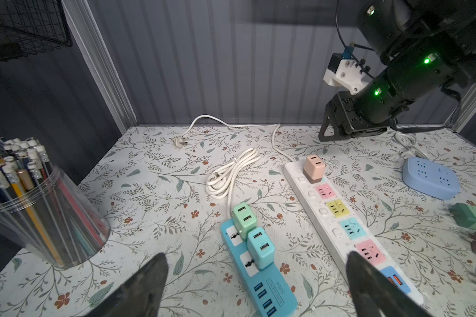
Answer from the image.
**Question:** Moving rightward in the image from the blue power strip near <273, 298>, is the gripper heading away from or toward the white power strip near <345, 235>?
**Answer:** toward

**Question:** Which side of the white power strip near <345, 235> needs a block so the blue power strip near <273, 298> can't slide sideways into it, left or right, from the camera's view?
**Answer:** left

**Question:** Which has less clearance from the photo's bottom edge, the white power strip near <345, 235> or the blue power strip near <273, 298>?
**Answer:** the blue power strip

